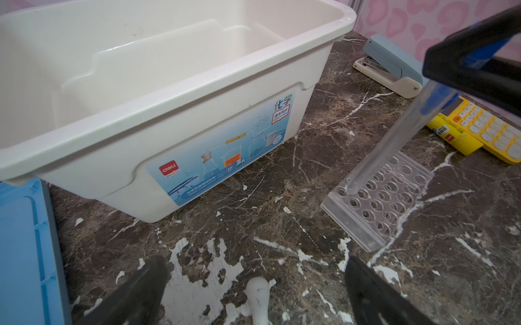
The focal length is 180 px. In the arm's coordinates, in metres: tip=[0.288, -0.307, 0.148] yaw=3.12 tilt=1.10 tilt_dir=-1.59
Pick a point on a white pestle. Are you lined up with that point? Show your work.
White pestle: at (257, 287)
Where the gripper would land if lowered straight down: (251, 287)
Offset right in the picture ≈ 0.007 m
Offset up in the picture ≈ 0.000 m
Picture right, in the arm's axes = (cos(yaw), sin(yaw)) = (cos(3.12), sin(3.12)) = (-1.000, 0.022)
Picture up, in the arm's axes = (-sin(yaw), cos(yaw)) = (-0.022, -1.000)
Move = offset right × picture right + offset up × picture up = 0.007 × (-1.000, 0.022) + 0.000 × (-0.022, -1.000) = (-0.007, 0.000) m
New position = tip + move = (0.288, -0.307) + (-0.007, 0.000) = (0.281, -0.307) m
Distance to move = √((-0.007)² + 0.000²) = 0.007 m
Lined up (within 0.02 m)? 0.007 < 0.02, so yes
